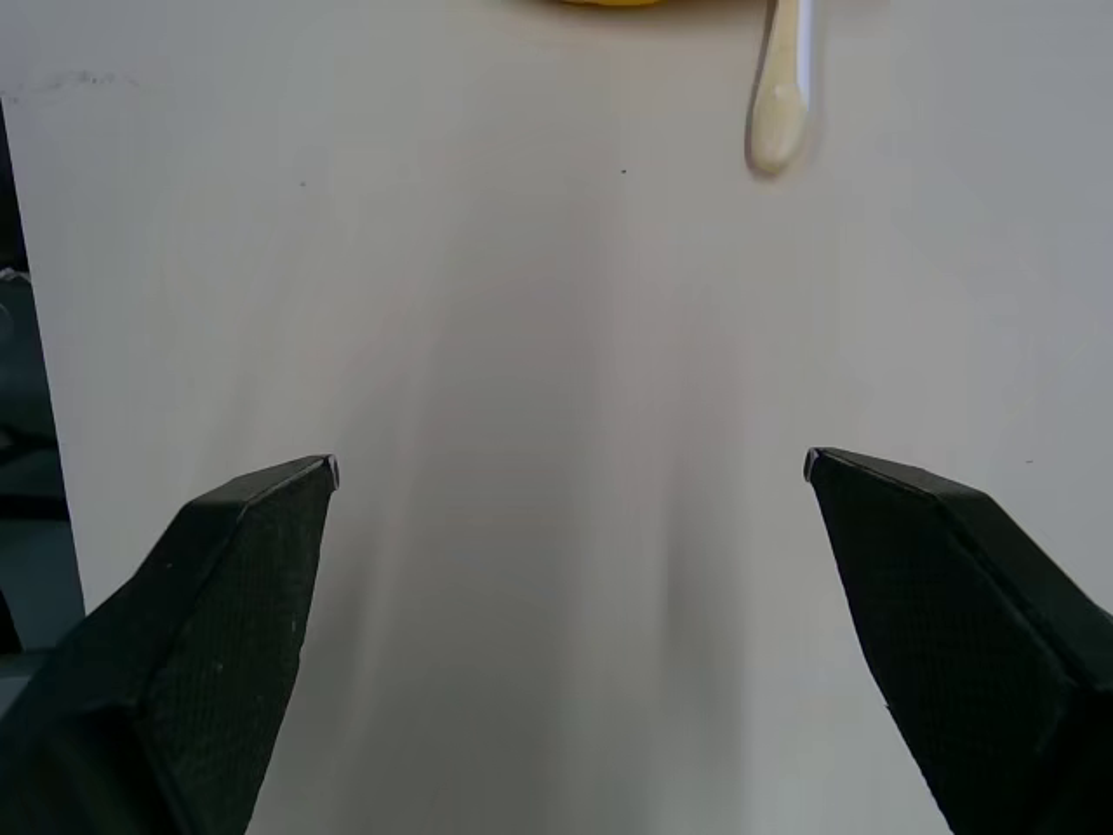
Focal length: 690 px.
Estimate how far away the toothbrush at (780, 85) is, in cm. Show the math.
Actual span ~ 1.6 cm
Endpoints: (759, 83), (809, 89)
Apparent span = sqrt((809 - 759)**2 + (89 - 83)**2) = 50 px
Distance from the camera = focal length * actual span / apparent span = 690 * 1.6 / 50 = 22.1 cm
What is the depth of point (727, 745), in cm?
15.9
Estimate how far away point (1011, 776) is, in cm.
6.2
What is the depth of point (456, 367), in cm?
20.5
